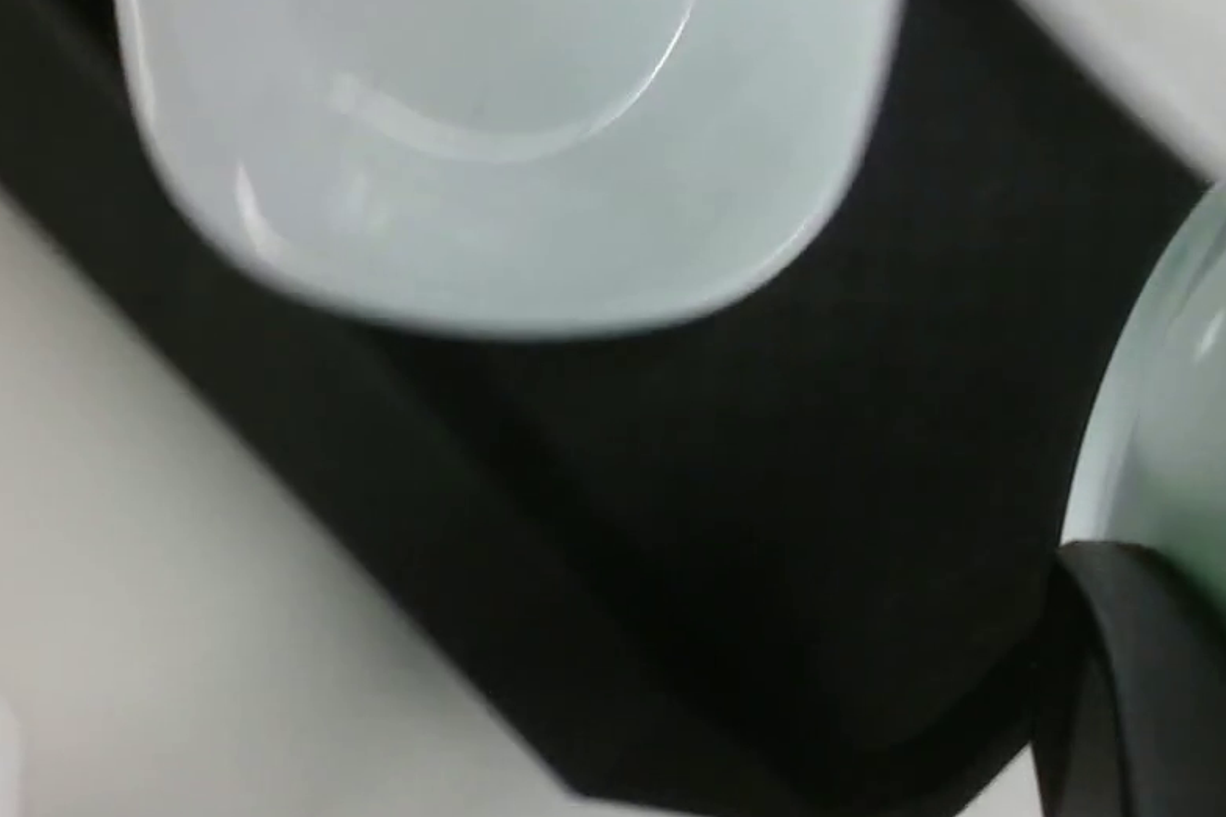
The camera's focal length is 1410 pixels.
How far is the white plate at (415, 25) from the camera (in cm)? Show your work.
Real size ≈ 13.1 cm
Endpoints: (121, 25), (895, 25)
Size in pixels = 895 - 121 = 774 px
Distance from the camera = focal length × real size / size in pixels = 1410 × 13.1 / 774 = 23.9 cm
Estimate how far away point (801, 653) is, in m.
0.28
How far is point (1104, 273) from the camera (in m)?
0.28
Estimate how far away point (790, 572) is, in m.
0.28
